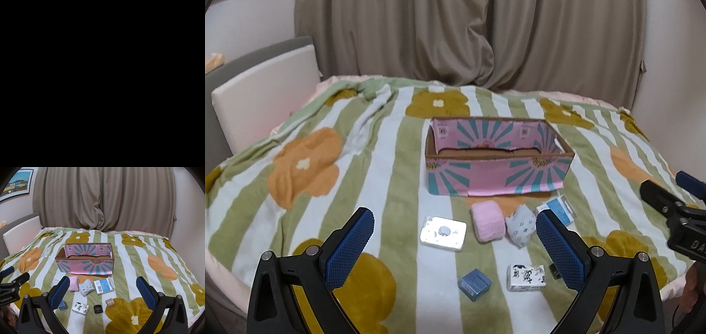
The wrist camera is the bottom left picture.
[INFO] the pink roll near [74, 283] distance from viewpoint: 32 cm
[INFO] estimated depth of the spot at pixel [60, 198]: 65 cm
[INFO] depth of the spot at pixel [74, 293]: 31 cm
